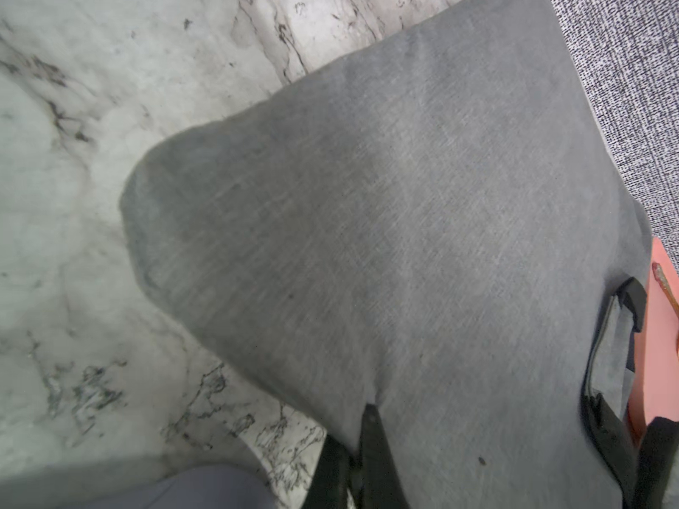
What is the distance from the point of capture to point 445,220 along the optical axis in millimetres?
140

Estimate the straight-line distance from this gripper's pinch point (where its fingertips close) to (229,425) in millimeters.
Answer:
46

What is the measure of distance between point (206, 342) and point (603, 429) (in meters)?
0.270

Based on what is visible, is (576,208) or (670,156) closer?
(576,208)

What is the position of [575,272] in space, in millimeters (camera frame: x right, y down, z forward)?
(185, 13, 220)

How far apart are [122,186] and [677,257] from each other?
0.701 metres

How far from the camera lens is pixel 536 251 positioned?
0.610 ft

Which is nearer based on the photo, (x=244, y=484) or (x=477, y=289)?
(x=244, y=484)

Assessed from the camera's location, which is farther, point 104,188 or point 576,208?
point 576,208

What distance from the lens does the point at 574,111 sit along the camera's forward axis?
0.273 m

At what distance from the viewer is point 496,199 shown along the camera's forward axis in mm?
166

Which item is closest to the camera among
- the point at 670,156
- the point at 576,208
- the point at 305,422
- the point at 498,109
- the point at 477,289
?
the point at 305,422

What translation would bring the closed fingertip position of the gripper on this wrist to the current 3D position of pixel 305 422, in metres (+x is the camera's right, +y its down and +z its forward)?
(-0.016, 0.017, 0.028)

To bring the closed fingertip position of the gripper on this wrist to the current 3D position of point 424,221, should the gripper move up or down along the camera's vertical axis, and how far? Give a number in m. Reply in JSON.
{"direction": "up", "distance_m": 0.065}

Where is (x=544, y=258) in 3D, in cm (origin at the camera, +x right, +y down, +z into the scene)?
(13.9, 0.3, 19.1)

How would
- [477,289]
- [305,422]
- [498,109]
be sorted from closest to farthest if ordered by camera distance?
[305,422] < [477,289] < [498,109]

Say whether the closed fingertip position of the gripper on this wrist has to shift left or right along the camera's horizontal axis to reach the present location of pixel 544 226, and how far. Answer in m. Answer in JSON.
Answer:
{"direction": "right", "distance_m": 0.142}

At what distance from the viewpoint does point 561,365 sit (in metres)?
0.189

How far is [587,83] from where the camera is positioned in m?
0.386

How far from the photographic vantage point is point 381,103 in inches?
5.54

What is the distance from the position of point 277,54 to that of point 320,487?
157 mm

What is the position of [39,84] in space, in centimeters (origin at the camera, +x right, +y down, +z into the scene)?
(-9.5, -5.0, 9.2)

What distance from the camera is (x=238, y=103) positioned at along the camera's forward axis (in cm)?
12.4

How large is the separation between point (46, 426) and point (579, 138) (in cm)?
39.7

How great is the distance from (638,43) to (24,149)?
0.565 metres

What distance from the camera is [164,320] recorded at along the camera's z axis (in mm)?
101

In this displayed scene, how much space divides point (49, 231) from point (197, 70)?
7.6cm
